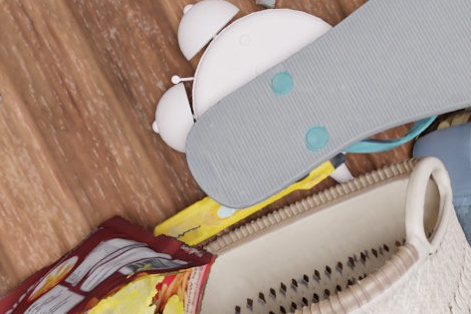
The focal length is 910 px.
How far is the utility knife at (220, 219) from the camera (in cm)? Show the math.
Edges: (174, 238), (342, 155)
Physical span across the view: about 13.1 cm
Apparent span = sqrt((342 - 174)^2 + (238 - 155)^2) = 187 px
Distance from the camera = focal length * physical span / apparent span = 910 * 13.1 / 187 = 63.7 cm
